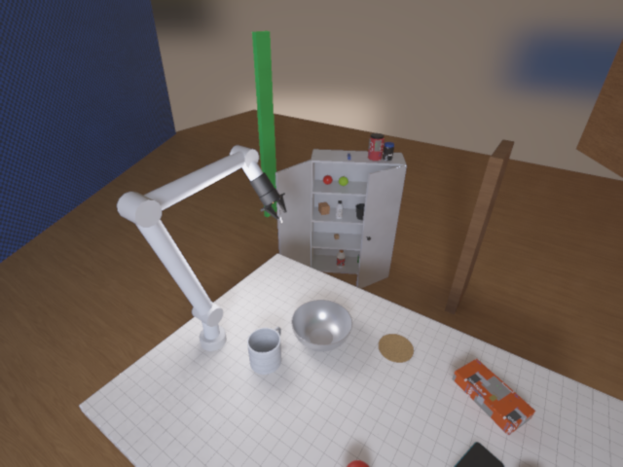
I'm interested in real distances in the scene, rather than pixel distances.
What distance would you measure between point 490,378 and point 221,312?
29.05 inches

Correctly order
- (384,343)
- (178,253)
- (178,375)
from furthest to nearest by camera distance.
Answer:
(384,343)
(178,375)
(178,253)

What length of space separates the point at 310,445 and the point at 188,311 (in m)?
1.59

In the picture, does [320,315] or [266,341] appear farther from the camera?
[320,315]

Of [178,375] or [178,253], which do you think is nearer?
[178,253]

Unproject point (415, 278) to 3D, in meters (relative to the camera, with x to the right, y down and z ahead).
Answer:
(0.731, 0.319, 2.503)

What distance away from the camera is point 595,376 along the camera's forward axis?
185.2cm

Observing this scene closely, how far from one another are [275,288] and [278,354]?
0.33 meters

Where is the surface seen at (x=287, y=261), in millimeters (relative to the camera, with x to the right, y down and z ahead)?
(-94, 110, 1403)

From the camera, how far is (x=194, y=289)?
35.15 inches

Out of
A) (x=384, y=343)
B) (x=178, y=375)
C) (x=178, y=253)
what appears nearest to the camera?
(x=178, y=253)

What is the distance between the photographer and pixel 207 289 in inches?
93.83

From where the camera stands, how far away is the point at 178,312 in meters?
2.20

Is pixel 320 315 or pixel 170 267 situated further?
pixel 320 315

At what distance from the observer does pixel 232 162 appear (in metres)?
0.99

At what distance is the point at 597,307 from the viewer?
2278mm

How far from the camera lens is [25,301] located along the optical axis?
227.0cm

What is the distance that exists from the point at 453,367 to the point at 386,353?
0.603ft

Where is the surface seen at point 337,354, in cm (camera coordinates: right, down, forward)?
(7.5, 35.1, 102.8)

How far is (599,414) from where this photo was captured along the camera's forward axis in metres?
0.88

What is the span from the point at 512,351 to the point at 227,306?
1.66 m

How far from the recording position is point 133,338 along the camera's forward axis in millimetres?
2028

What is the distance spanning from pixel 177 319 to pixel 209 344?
126.7 centimetres
